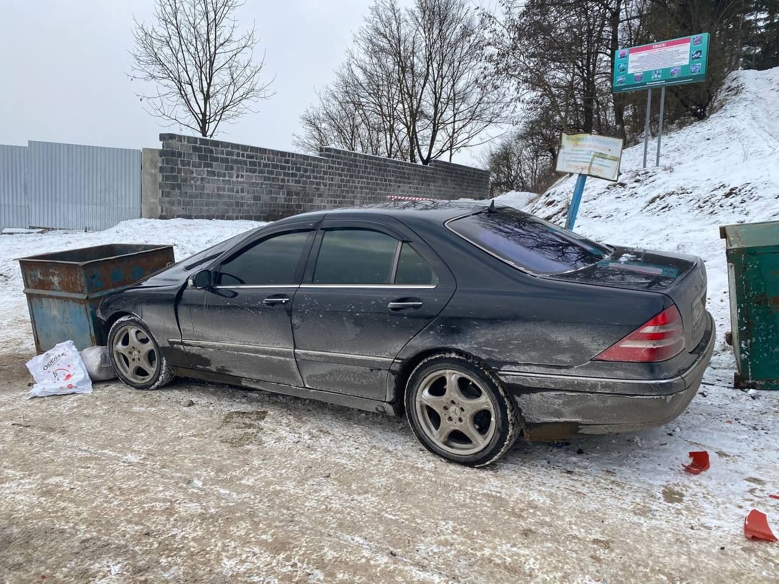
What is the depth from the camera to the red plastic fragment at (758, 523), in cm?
250.6
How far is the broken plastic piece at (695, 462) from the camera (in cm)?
313.5
